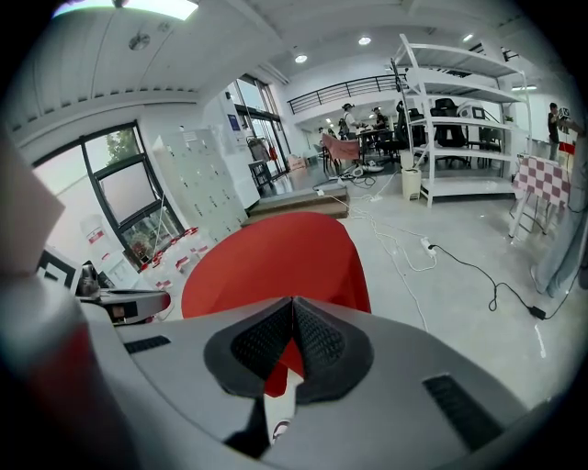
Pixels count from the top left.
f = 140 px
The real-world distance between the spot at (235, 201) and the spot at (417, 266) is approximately 2.49 meters.
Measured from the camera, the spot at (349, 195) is 2.04 meters away.
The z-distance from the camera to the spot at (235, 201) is 2.21 meters.
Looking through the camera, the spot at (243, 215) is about 2.37 meters away.
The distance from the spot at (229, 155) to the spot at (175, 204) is 1.19 meters.
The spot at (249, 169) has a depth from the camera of 2.47 meters.
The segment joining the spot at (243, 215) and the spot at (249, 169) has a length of 0.94 meters.
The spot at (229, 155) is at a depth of 2.06 meters.
